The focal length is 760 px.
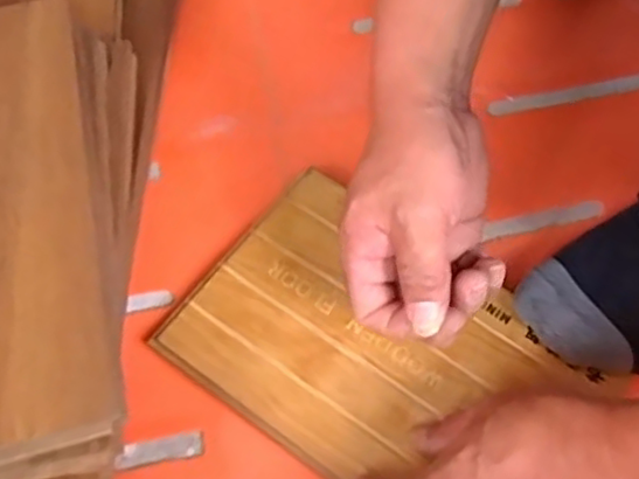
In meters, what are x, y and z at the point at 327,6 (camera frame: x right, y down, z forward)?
(0.009, -0.189, 0.619)

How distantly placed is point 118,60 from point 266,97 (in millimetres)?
130

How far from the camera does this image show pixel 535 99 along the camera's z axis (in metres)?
0.54

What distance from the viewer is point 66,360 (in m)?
0.37

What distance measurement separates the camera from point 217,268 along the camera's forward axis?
501 millimetres

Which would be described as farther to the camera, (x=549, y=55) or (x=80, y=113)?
(x=549, y=55)

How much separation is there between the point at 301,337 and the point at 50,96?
19.4 centimetres

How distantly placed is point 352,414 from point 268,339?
2.77 inches

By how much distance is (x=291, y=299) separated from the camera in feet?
1.59

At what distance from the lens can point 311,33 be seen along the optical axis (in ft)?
2.01

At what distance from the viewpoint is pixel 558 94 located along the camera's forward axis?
0.55 meters

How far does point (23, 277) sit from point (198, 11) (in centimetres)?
30.7

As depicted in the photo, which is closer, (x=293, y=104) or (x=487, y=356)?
(x=487, y=356)

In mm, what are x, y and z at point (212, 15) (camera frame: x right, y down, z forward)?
(-81, -178, 622)

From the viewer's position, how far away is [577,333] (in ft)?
1.40

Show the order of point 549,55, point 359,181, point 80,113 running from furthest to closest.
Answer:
1. point 549,55
2. point 80,113
3. point 359,181

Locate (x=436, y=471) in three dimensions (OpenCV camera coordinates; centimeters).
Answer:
(5.7, 11.2, 36.2)

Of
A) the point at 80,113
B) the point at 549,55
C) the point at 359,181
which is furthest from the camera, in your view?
the point at 549,55

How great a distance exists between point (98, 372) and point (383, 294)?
0.460 feet

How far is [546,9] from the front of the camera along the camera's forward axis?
0.57 m

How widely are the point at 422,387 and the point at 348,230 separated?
12.6 centimetres

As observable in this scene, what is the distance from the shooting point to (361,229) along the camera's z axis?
1.231 feet

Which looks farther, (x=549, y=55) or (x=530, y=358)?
(x=549, y=55)
